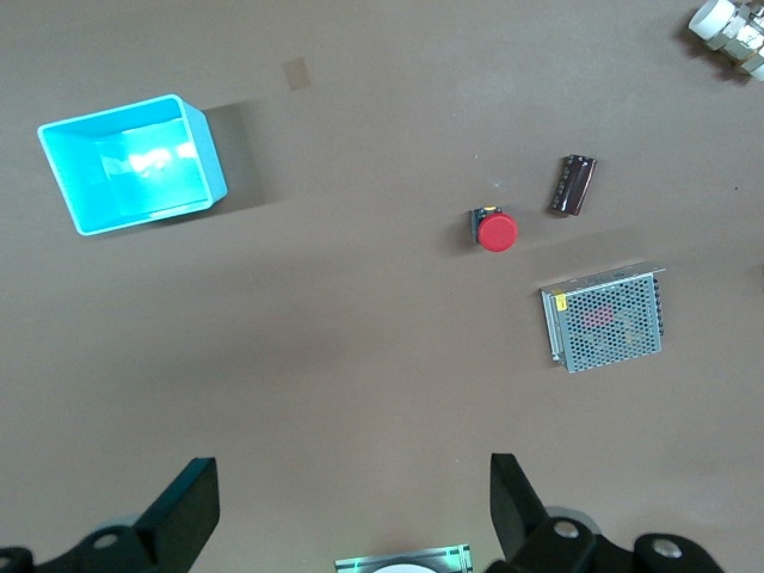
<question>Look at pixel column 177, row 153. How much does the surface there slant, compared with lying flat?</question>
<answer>0 deg</answer>
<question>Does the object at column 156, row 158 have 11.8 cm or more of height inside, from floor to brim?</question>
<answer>no</answer>
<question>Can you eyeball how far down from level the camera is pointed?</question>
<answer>75 deg</answer>
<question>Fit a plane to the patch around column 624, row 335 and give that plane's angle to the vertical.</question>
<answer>88 deg</answer>
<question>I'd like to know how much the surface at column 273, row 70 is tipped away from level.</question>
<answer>0 deg</answer>
